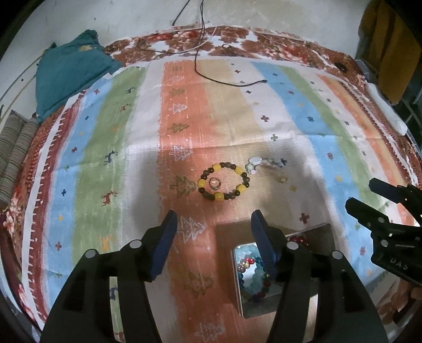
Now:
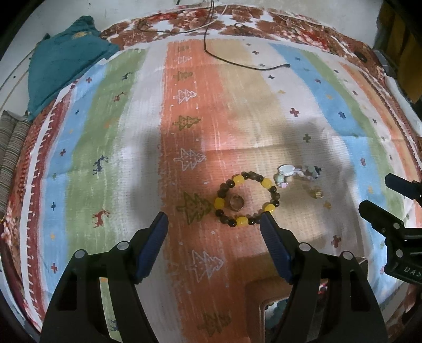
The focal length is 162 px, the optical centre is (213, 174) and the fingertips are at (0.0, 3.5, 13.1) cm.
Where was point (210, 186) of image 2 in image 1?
[195, 172]
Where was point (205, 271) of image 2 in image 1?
[190, 233]
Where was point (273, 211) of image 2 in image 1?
[244, 190]
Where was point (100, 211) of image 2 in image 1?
[108, 192]
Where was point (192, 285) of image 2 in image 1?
[180, 245]
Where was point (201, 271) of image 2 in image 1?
[187, 233]
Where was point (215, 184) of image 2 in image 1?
[199, 170]
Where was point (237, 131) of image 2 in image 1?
[217, 134]
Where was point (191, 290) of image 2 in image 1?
[179, 249]
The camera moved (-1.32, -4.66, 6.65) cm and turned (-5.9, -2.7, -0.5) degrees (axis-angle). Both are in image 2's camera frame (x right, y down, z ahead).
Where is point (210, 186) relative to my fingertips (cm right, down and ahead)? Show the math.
Same point in image 1: (195, 172)
Lens distortion: small
Corrected for the turn = (195, 172) rotated by (5.9, 2.7, 0.5) degrees = (203, 155)
Disparity in y = 155 - 186 = -31 px
Pixels from centre = 155 - 174 = -19 px
Depth = (focal length · move down - pixels from centre · move ahead) / disparity = (162 · (-4.66) - (-19) · 6.65) / (-31) = (-754.92 - (-126.35)) / (-31) = -628.57 / (-31) = 20.3 cm
Right of the camera = (x - centre x) · depth / focal length = (210 - 213) · 20.3 / 162 = -0.4 cm
Down from the camera = (y - centre y) · depth / focal length = (186 - 174) · 20.3 / 162 = 1.5 cm
From the fingertips = (right, down, depth) - fingertips = (-0.4, 1.5, 20.3) - (0.0, 3.5, 13.1) = (-0.4, -2.0, 7.2) cm
Would the fingertips close on that exact spot? no
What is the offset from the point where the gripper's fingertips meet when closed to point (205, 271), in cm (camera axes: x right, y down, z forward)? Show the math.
Same point in image 1: (190, 233)
Lens distortion: too large to triangulate
Depth ≈ 15.6 cm
Right of the camera ≈ -0.9 cm
Down from the camera ≈ 10.7 cm
From the fingertips = (right, down, depth) - fingertips = (-0.9, 10.7, 15.6) - (0.0, 3.5, 13.1) = (-0.9, 7.2, 2.5) cm
Would the fingertips close on that exact spot? no
